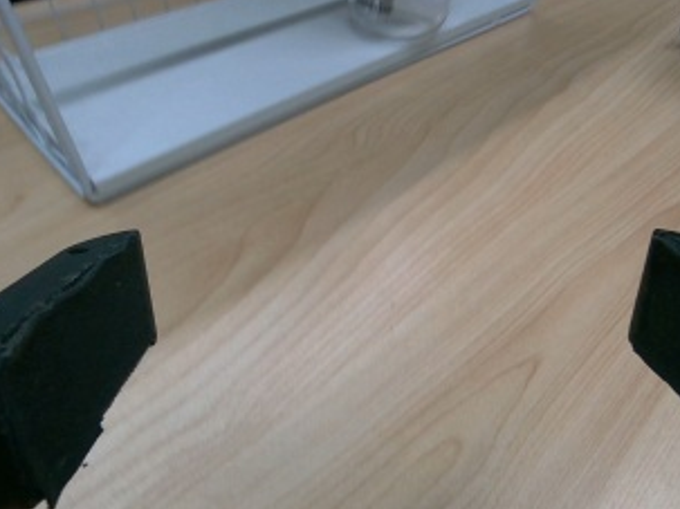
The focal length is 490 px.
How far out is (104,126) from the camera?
264 millimetres

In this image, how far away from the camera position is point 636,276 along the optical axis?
218 millimetres

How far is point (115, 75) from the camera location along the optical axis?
0.986 feet

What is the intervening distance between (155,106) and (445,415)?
8.89 inches

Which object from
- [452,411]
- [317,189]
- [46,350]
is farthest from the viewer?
[317,189]

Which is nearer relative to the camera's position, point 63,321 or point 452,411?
point 63,321

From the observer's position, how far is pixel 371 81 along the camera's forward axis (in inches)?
13.06

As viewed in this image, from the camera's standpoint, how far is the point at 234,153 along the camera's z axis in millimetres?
274

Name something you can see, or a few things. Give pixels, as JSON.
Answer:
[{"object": "jar", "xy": [398, 10]}]

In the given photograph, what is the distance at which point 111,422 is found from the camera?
0.558 ft

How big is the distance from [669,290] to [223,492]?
5.46 inches

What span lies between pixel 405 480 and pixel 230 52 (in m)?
0.281

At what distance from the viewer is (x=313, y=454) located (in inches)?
6.44

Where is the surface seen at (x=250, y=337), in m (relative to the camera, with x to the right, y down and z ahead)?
(-0.035, 0.033, 0.194)

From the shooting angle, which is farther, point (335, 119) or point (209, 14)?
point (209, 14)

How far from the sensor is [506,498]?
15.4 cm

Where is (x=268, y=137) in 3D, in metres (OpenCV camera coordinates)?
(-0.041, -0.068, 0.285)

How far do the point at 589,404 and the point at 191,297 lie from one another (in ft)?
0.530
